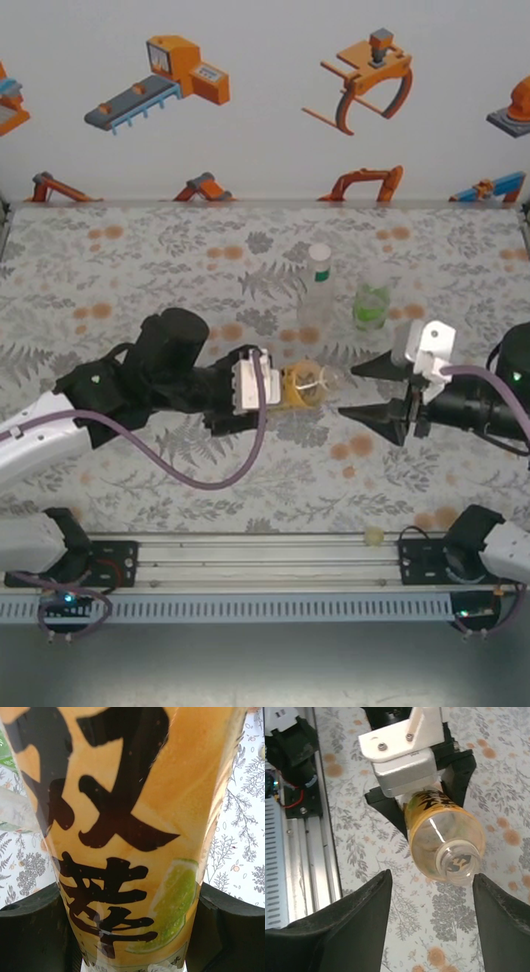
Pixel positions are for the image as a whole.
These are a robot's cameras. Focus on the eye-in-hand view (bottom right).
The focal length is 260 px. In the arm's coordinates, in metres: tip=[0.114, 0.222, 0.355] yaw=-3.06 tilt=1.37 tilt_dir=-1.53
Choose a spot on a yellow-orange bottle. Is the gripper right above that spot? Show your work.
Yellow-orange bottle: pixel (440, 828)
Going straight down, the gripper lands at: (399, 949)
Offset right in the picture ≈ 0.010 m
Offset up in the picture ≈ 0.048 m
Picture right, in the arm's axes = (cos(yaw), sin(yaw)) = (cos(-3.06), sin(-3.06)) = (-0.997, -0.082)
Picture up, in the arm's axes = (-sin(yaw), cos(yaw)) = (0.082, -0.997)
Move = offset right * picture right + offset up * picture up = 0.010 * (-0.997, -0.082) + 0.048 * (0.082, -0.997) = (-0.006, -0.049) m
New position = tip + move = (0.114, 0.222) + (-0.006, -0.049) = (0.108, 0.173) m
Distance to move = sqrt((-0.006)^2 + (-0.049)^2) = 0.049 m
Lined up (within 0.02 m)? 0.049 >= 0.02, so no
